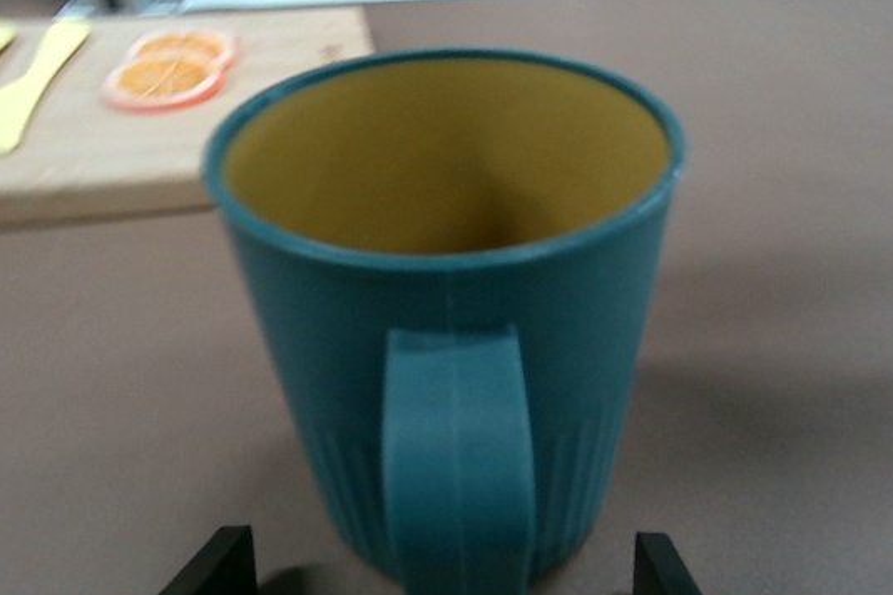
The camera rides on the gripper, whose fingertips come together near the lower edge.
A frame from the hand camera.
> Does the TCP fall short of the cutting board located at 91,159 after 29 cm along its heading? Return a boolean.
false
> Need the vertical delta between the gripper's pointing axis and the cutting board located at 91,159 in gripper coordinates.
In the wrist view, the vertical jog that puts the tool tip in line with the cutting board located at 91,159 is 12.2 cm up.
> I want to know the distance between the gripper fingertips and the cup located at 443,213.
The gap between the jaw tips and the cup located at 443,213 is about 9.0 cm.
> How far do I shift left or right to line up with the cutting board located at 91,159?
For the fingers to line up with the cutting board located at 91,159, the hand should shift 15.7 cm to the left.
